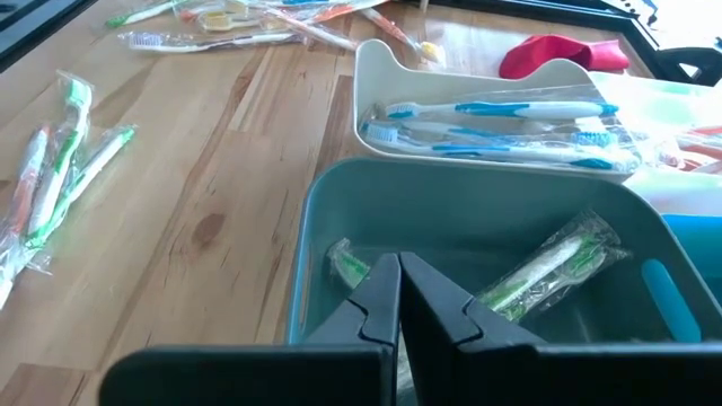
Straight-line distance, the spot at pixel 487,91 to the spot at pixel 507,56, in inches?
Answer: 6.9 inches
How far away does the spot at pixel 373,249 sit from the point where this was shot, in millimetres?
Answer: 255 millimetres
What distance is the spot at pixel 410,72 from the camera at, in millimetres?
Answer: 315 millimetres
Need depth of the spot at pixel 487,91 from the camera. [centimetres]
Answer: 31.9 centimetres
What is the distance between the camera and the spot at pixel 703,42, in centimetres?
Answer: 48.2 centimetres
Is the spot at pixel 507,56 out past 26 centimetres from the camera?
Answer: yes
